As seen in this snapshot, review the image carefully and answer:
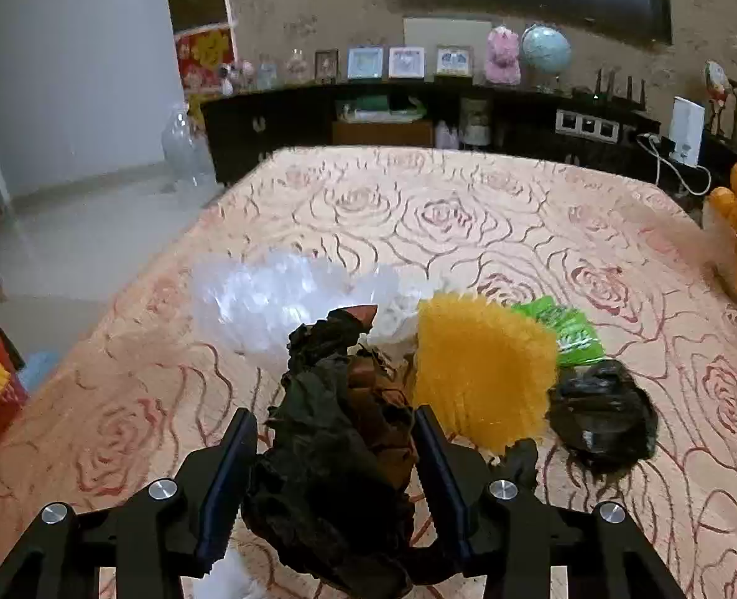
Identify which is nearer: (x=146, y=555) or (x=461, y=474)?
(x=146, y=555)

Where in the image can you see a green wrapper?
(564,334)

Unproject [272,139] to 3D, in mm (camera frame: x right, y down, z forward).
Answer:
(-345, -602, 1318)

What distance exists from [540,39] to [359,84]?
67.2 cm

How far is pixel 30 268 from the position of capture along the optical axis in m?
1.273

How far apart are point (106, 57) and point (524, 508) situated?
8.405ft

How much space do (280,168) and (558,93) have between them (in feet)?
3.573

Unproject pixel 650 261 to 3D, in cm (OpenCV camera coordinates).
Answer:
(28.4, -4.3, 30.7)

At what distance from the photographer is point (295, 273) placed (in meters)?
0.190

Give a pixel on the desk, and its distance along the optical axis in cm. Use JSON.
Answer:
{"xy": [492, 214], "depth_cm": 37.4}

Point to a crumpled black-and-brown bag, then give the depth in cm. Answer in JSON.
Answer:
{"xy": [337, 461], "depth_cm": 8.0}

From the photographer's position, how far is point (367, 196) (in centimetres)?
41.5

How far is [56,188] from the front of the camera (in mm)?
2133

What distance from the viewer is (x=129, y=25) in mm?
1387

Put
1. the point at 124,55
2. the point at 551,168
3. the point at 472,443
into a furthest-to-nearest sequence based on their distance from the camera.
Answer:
the point at 124,55 > the point at 551,168 > the point at 472,443

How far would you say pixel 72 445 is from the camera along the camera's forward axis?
0.539 ft

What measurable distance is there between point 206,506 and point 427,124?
4.480ft

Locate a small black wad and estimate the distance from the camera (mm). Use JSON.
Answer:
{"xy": [604, 418], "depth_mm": 133}

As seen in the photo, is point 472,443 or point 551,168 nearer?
point 472,443

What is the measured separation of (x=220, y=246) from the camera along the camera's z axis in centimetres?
34.0

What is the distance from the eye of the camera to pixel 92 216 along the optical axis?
1.625 metres

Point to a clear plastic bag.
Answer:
[268,300]
